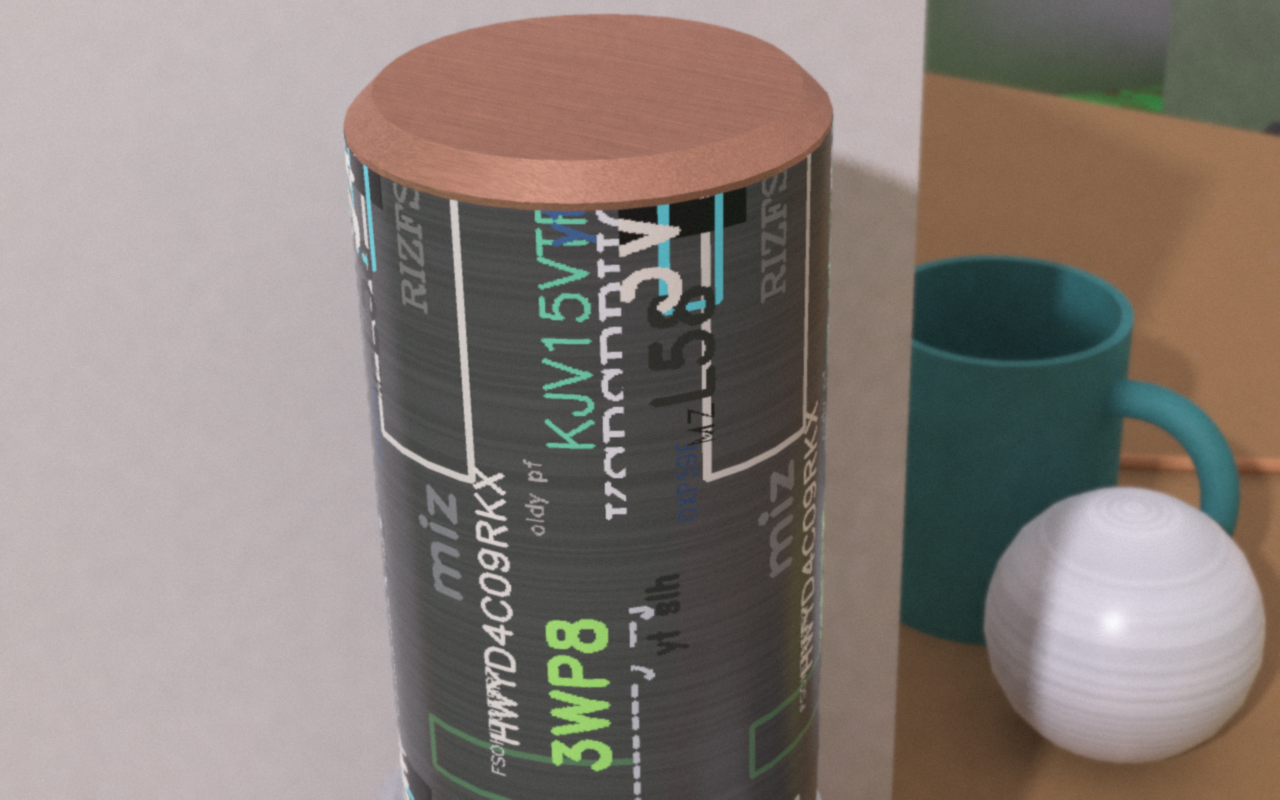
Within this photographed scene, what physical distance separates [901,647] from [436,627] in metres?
0.292

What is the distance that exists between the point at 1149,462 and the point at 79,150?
1.329 ft

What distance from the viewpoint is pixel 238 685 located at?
387mm

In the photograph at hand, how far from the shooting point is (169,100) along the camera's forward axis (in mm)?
335

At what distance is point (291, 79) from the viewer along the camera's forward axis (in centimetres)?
34.4

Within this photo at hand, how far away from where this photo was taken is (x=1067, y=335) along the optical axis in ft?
1.938

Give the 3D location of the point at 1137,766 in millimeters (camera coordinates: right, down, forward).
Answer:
(122, 90, 526)

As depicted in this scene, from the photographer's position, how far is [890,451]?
0.448 metres

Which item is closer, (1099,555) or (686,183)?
(686,183)

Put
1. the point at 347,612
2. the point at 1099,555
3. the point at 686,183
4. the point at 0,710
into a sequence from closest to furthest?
the point at 686,183 < the point at 0,710 < the point at 347,612 < the point at 1099,555

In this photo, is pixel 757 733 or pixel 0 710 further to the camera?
pixel 0 710

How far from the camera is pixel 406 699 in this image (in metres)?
0.317

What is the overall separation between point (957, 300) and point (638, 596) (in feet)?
1.064

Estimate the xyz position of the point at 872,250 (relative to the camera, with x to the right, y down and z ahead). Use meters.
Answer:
(0.046, -0.030, 0.423)

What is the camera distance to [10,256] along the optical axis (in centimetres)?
33.2

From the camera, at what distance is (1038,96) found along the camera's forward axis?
94.6 centimetres

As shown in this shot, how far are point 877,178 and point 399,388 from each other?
157 millimetres

